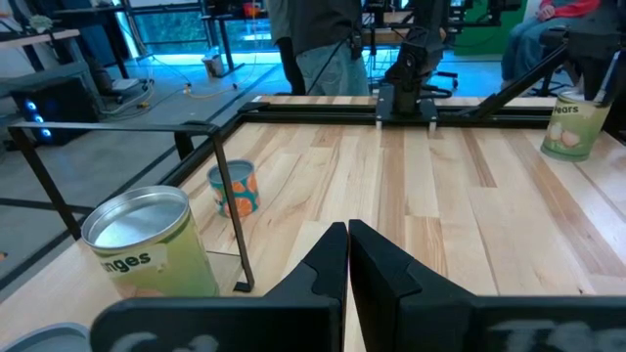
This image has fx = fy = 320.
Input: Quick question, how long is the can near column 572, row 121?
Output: Roughly 9.3 cm.
